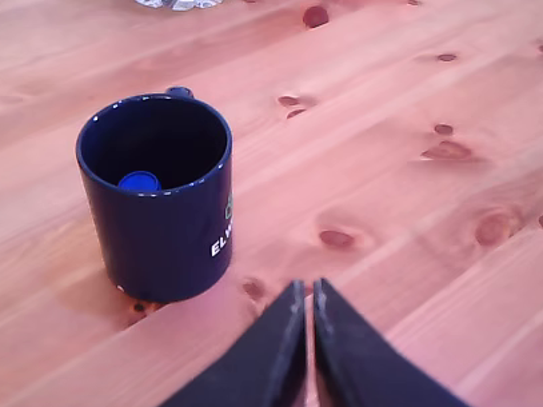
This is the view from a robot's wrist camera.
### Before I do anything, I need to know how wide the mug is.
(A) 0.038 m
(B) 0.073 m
(B)

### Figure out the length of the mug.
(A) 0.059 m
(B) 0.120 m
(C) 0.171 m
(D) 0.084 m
(B)

